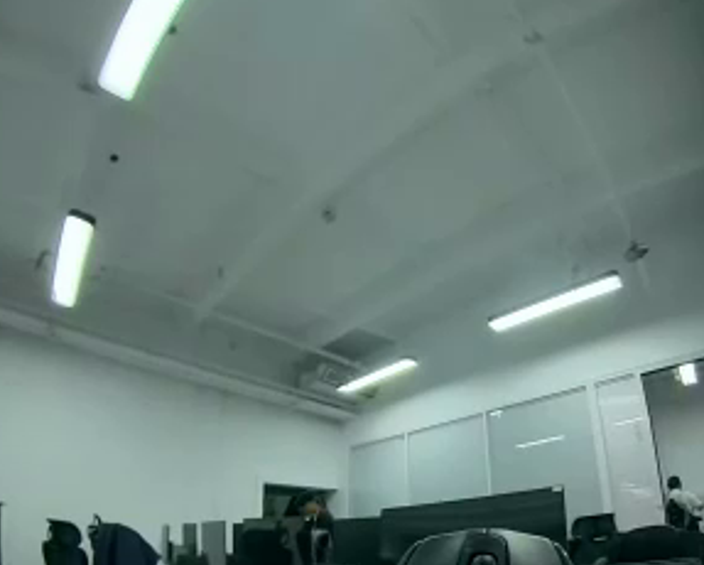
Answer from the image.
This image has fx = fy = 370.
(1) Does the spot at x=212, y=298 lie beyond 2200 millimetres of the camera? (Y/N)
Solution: Y
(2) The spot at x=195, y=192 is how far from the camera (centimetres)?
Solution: Somewhere near 364.5 centimetres.
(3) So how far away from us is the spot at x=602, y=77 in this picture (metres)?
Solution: Roughly 2.372 metres from the viewpoint.
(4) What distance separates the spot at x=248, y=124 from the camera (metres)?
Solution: Looks like 3.102 metres.
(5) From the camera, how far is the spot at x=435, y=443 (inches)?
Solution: 176.0 inches, roughly.
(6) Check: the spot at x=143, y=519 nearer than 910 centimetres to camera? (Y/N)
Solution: Y
